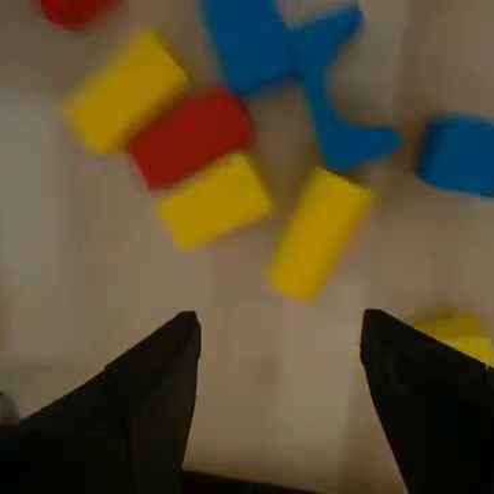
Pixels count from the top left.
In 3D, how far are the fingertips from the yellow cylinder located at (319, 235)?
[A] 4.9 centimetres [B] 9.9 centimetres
[B] 9.9 centimetres
